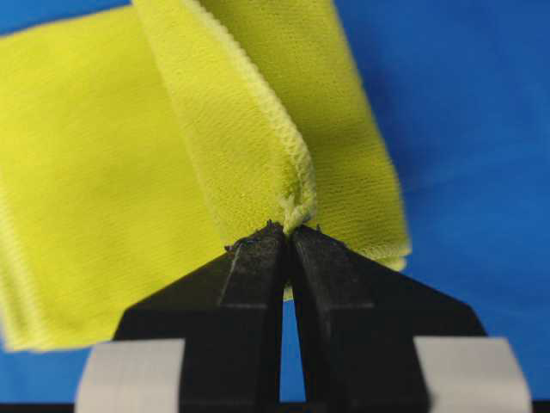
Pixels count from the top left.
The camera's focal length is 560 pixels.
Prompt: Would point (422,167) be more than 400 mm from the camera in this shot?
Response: Nope.

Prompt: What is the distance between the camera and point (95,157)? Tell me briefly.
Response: The depth at point (95,157) is 237 mm.

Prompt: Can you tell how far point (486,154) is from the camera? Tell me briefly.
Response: Point (486,154) sits 254 mm from the camera.

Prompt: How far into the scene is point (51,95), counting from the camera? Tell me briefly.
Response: Point (51,95) is at a depth of 241 mm.

